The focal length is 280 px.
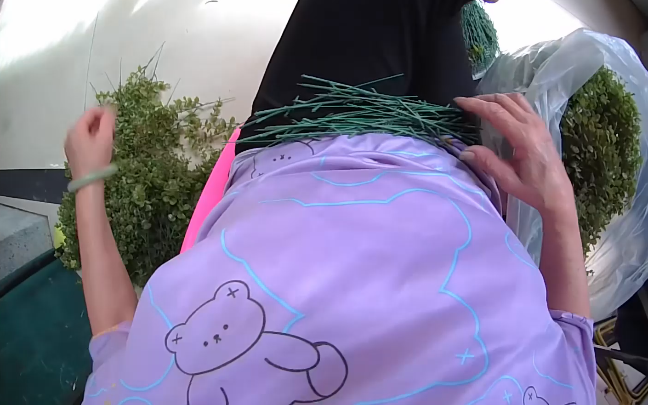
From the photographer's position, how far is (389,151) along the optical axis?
0.249 m

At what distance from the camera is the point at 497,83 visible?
0.455 meters

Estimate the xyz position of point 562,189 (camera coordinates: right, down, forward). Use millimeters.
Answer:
(232, -14, 201)

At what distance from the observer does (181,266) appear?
160 millimetres

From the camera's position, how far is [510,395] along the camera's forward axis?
0.117 metres

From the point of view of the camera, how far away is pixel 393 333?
13.8cm

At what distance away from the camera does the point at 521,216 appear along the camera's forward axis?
399 millimetres

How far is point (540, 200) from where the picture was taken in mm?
207

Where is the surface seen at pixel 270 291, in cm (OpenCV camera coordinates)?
(-2.8, 4.8, 14.6)

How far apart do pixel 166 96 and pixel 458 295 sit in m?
0.823

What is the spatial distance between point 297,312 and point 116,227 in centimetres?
74.5

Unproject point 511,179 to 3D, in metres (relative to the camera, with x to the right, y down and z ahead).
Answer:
(0.178, -0.022, 0.223)

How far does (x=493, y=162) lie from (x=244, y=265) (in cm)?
23.6

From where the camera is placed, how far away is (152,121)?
0.627 metres

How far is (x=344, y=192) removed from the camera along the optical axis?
204 mm

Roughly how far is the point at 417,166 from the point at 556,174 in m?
0.144
